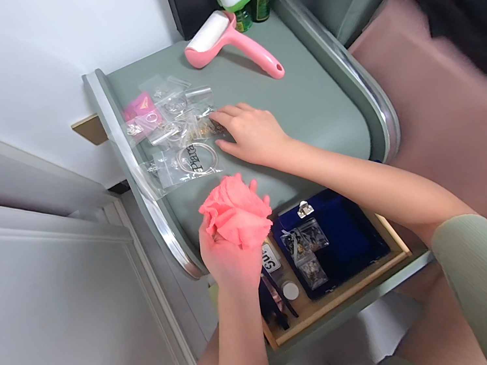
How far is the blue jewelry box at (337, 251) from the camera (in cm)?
49.4
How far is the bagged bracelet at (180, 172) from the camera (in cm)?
34.1
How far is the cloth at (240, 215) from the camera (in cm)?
27.9
